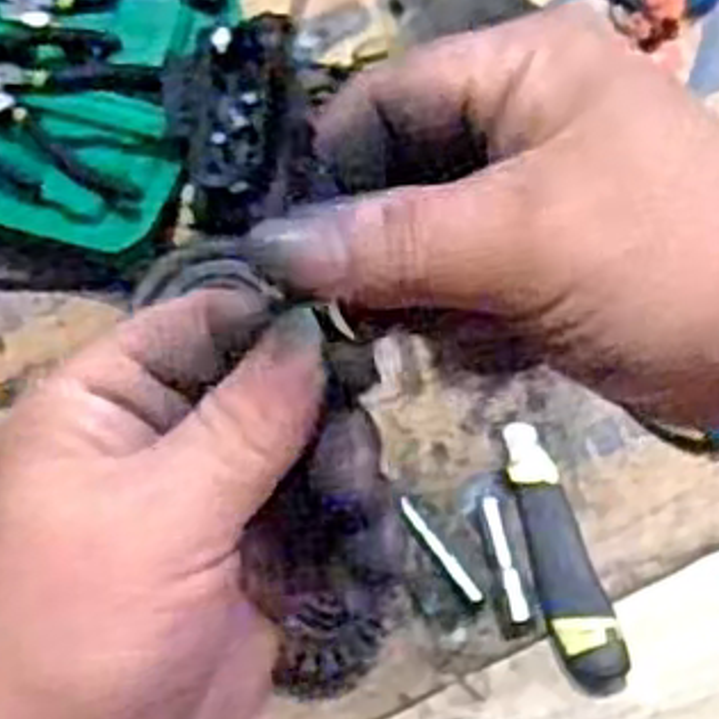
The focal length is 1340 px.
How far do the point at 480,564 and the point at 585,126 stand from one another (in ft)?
1.758

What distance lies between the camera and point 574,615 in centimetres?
76.8

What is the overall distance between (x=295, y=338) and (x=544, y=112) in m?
0.069

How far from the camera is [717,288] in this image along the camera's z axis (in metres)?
0.263

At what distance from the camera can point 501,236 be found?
10.85 inches

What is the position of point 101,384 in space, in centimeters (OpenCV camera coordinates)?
(-5.4, 0.6, 29.7)

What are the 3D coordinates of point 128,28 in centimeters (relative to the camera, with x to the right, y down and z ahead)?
(-14.2, -20.5, 92.3)

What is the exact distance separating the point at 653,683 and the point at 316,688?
19.9cm

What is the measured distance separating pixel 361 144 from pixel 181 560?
3.65 inches

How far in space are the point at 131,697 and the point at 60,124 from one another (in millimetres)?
673

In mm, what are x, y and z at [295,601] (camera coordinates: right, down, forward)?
(-37, 140, 779)

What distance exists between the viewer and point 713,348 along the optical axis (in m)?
0.269

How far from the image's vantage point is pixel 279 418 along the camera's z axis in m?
0.287

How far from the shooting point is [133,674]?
0.891 ft

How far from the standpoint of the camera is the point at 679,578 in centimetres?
76.1

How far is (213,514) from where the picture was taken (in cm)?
27.8

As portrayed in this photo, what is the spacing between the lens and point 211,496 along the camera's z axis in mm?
278
